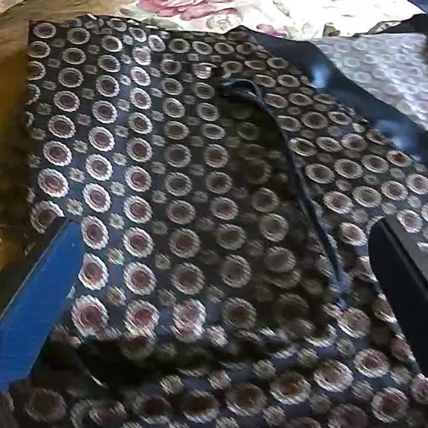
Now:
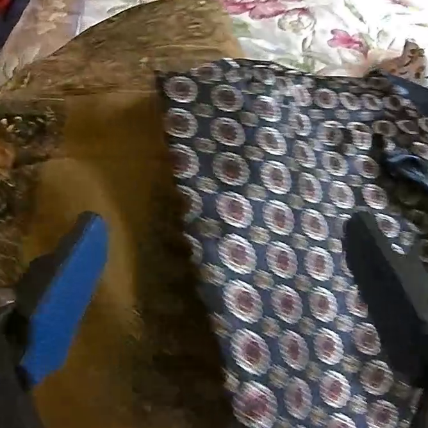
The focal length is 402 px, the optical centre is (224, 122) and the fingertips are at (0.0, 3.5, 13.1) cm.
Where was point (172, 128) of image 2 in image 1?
[32, 52]
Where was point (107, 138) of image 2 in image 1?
out of view
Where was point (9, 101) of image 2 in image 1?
out of view
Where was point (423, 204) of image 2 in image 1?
[254, 117]
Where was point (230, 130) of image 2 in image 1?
[76, 55]
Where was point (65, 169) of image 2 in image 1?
out of view
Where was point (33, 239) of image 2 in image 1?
out of view
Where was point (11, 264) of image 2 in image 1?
out of view
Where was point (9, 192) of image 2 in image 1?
out of view
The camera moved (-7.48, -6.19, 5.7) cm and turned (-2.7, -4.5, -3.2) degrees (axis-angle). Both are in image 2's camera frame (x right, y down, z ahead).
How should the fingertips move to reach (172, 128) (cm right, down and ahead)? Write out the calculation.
In image 1: (32, 52)
Lens distortion: too large to triangulate
Depth by eye ~ 17.4 cm
Right of the camera = (x - centre x) * depth / focal length = (172 - 224) * 17.4 / 402 = -2.3 cm
Down from the camera = (y - centre y) * depth / focal length = (128 - 122) * 17.4 / 402 = 0.3 cm
Offset = (right, down, depth) - fingertips = (-2.3, 0.3, 17.4) - (0.0, 3.5, 13.1) = (-2.3, -3.2, 4.3) cm
Between the fingers? no
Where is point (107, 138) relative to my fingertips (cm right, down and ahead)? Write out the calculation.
In image 1: out of view, so can't triangulate
Depth by eye ~ 19.1 cm
Right of the camera ~ -5.7 cm
Down from the camera ~ 0.7 cm
Offset = (right, down, depth) - fingertips = (-5.7, 0.7, 19.1) - (0.0, 3.5, 13.1) = (-5.7, -2.8, 6.0) cm
Between the fingers? no
